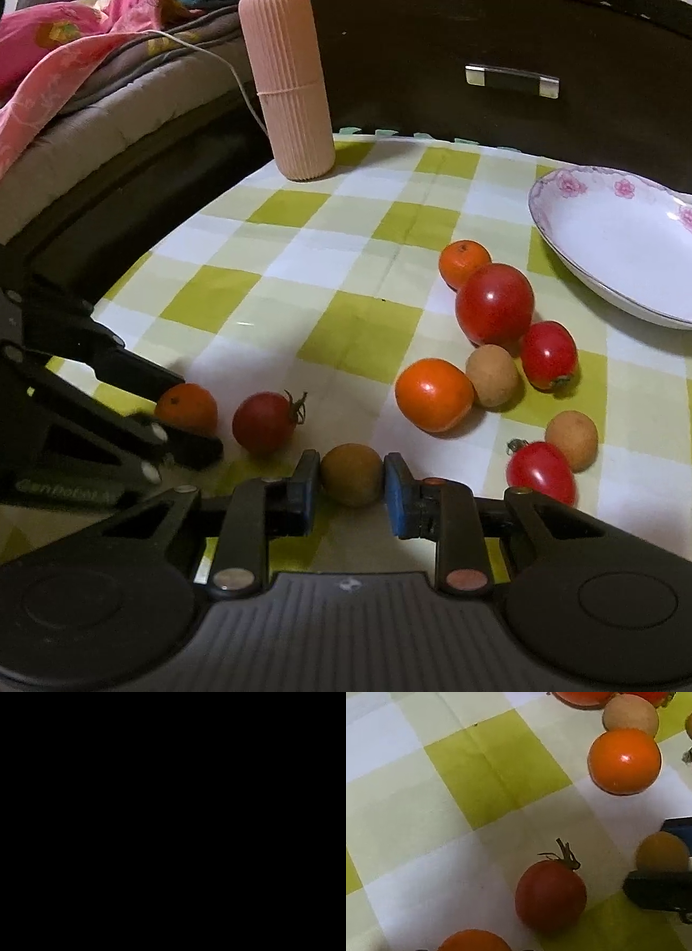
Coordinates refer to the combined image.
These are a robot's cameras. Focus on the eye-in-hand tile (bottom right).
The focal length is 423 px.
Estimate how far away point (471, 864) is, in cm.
18.6
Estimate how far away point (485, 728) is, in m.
0.214
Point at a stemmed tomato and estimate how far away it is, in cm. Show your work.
Pixel: (551, 894)
Opposite edges: (524, 923), (575, 872)
Apparent size = sqrt((575 - 524)^2 + (923 - 872)^2) = 72 px
Physical size ≈ 2.8 cm
Distance from the camera = focal length * physical size / apparent size = 423 * 2.8 / 72 = 16.4 cm
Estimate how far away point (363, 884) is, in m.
0.184
